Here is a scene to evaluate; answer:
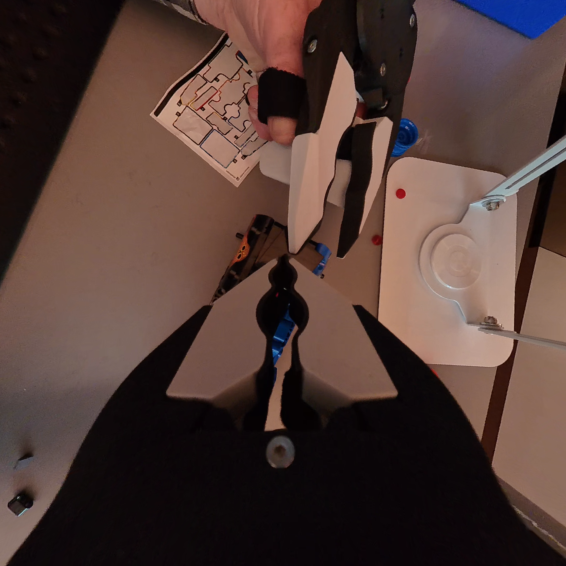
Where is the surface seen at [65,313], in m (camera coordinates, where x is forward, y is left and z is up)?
(0.217, 0.192, -0.027)

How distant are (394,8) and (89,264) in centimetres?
28.6

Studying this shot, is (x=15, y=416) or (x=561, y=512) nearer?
(x=15, y=416)

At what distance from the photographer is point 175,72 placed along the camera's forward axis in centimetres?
24.2

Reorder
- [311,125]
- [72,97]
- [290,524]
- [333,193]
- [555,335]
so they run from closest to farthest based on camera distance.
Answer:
[290,524], [311,125], [333,193], [72,97], [555,335]

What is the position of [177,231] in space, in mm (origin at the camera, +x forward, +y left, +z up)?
(236, 101, 50)

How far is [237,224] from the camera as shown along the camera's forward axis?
0.802ft

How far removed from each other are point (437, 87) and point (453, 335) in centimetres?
29.0

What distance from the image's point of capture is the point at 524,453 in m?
0.279

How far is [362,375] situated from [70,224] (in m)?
0.274

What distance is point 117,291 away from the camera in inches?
8.86

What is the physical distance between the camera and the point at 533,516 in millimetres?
155

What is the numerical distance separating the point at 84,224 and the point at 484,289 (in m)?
0.416

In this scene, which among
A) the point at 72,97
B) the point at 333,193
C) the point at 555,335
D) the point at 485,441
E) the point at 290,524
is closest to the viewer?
the point at 290,524

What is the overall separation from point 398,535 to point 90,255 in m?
0.275

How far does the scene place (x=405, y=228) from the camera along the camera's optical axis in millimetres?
268

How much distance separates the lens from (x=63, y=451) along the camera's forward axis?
0.212m

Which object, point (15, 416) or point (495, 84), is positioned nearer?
point (15, 416)

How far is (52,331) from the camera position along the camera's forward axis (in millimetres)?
215

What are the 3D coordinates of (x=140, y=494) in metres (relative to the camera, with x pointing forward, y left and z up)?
(0.044, 0.025, -0.038)

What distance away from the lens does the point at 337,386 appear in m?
0.066

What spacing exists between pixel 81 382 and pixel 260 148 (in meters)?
0.276

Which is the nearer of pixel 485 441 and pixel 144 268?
pixel 144 268
